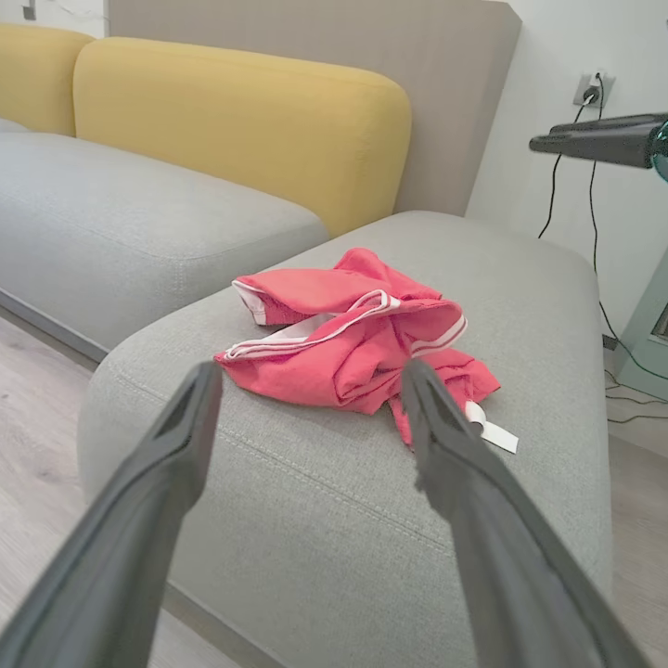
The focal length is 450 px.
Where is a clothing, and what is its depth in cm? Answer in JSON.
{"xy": [335, 342], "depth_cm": 41.0}
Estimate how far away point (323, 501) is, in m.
0.38
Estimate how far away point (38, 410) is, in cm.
84.8
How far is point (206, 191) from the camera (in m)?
1.03
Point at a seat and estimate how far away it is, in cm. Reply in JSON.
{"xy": [307, 492], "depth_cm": 38.7}
